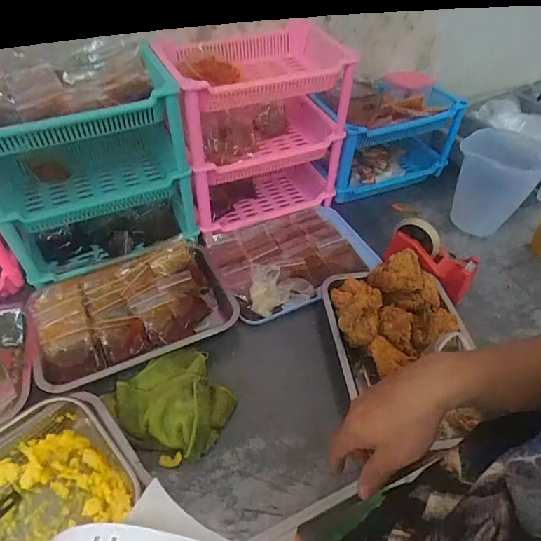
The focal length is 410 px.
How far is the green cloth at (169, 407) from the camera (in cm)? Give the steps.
Edge pixels: (134, 447), (226, 387)
Physical span ≈ 15.7 cm
Span in the image = √((226 − 134)² + (447 − 387)²) = 110 px
Depth = focal length × physical span ÷ span in the image = 410 × 15.7 ÷ 110 = 58.5 cm
